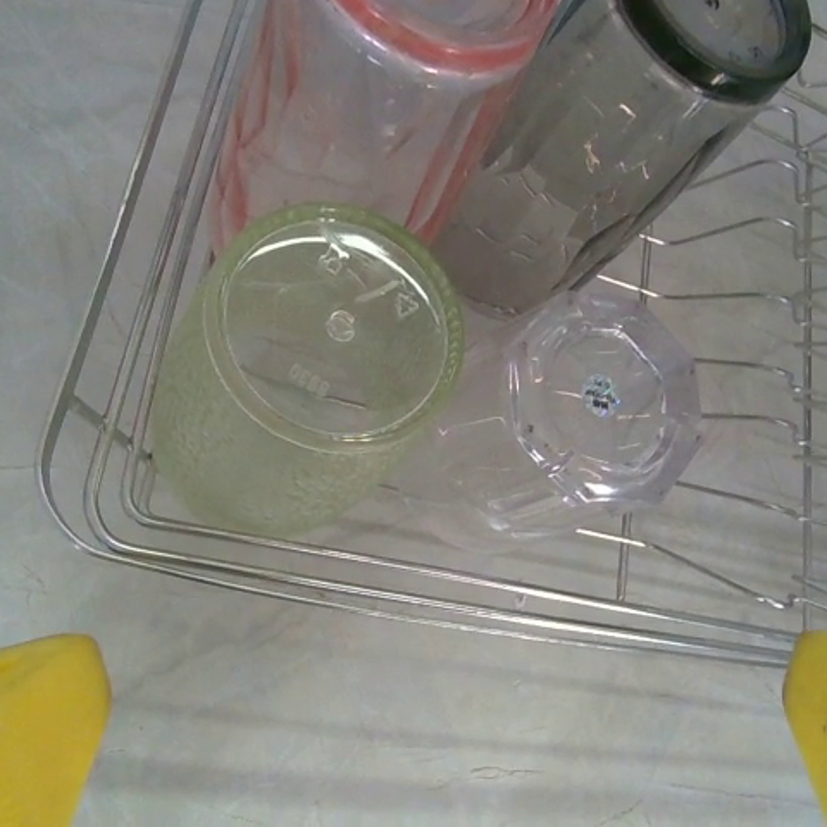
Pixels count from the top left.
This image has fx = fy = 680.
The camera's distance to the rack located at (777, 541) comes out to 0.360 m.
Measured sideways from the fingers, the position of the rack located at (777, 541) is 0.181 m to the right.
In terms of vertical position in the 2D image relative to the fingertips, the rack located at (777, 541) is further up.
